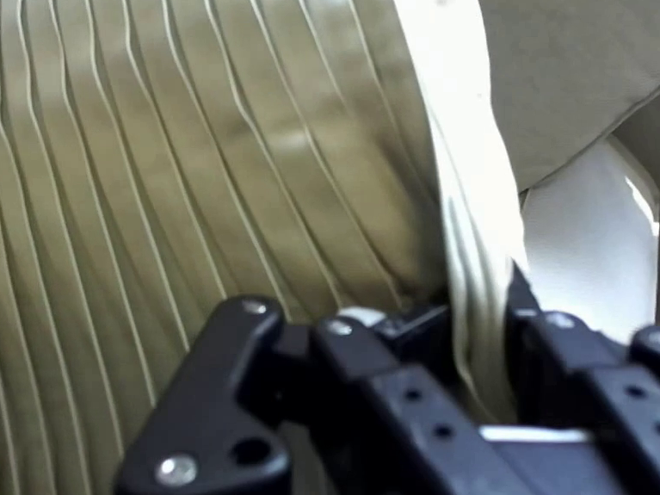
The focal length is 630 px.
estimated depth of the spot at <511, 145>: 65.9 centimetres
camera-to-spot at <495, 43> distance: 57.9 centimetres
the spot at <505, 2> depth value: 56.0 centimetres
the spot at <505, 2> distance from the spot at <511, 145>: 15.4 centimetres
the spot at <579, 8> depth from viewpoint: 56.4 centimetres
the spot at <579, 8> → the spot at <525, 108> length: 10.5 centimetres
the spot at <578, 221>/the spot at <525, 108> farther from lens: the spot at <578, 221>
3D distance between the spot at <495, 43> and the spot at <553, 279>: 25.9 centimetres
